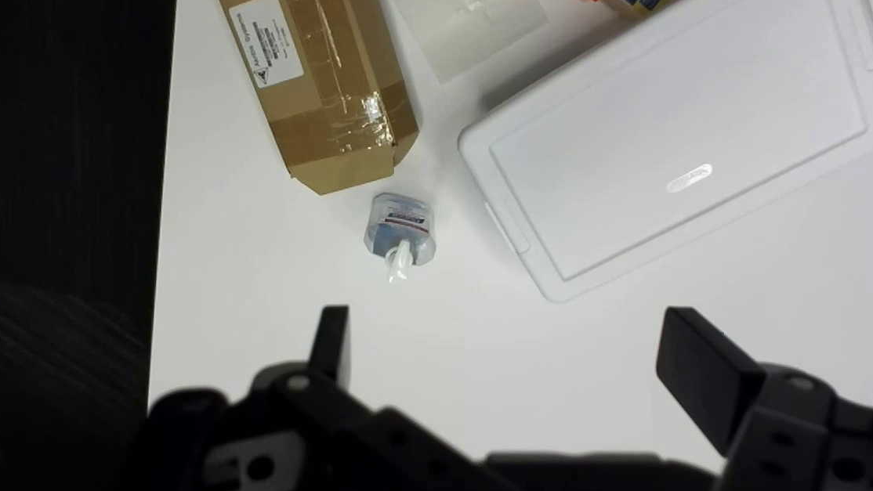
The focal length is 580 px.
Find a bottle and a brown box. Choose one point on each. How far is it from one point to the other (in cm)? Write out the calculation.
Bottle: pixel (400, 226), depth ≈ 56.7 cm
Brown box: pixel (327, 65), depth ≈ 54.8 cm
Difference across the image ≈ 16.8 cm
Depth difference = 56.7 − 54.8 = 1.9 cm
Straight-line distance = √(difference across the image² + depth difference²) = √(16.8² + 1.9²) = 16.9 cm
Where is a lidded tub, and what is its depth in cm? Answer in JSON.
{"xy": [672, 137], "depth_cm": 50.8}
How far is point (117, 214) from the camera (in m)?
1.496
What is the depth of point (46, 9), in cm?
130.0
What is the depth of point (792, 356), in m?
0.735
